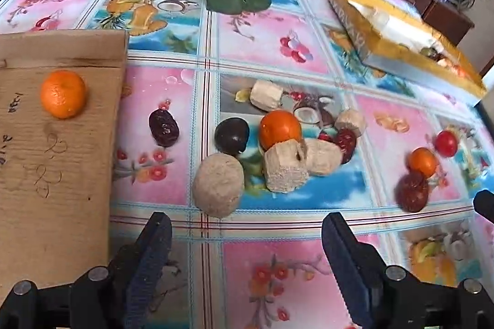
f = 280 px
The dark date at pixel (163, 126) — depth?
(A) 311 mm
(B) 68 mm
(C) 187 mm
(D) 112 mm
(C) 187 mm
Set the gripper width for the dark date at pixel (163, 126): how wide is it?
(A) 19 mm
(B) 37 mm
(A) 19 mm
